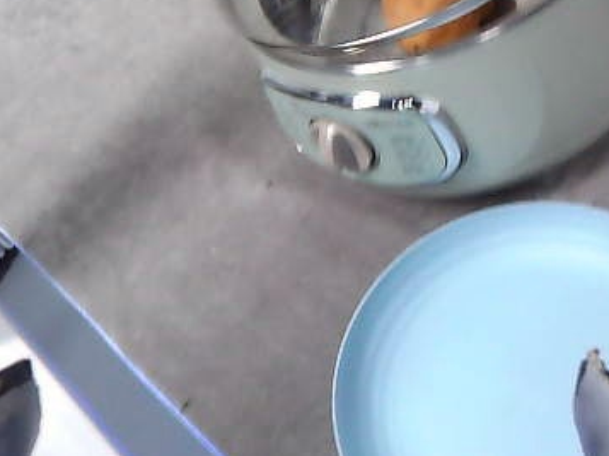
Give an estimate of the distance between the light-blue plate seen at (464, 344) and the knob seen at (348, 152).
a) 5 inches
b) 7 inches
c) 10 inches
a
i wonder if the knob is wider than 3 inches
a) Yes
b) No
b
